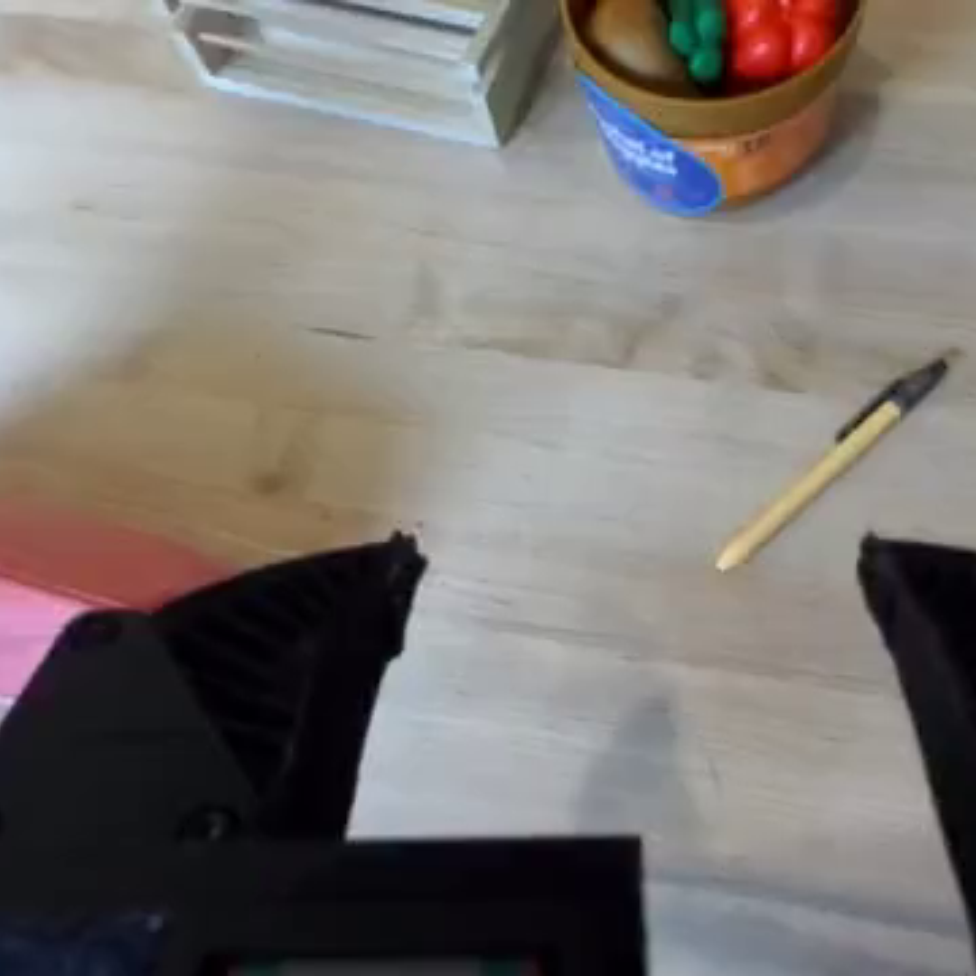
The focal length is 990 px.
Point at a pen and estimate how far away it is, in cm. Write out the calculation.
Position in the image: (830, 464)
Opposite edges: (723, 570), (944, 354)
Size in the image = √((944 - 723)² + (570 - 354)²) = 309 px
True size ≈ 14.8 cm
Depth = focal length · true size / size in the image = 990 · 14.8 / 309 = 47.4 cm
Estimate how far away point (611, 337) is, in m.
0.494
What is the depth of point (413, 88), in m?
0.545
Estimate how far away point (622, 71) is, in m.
0.440
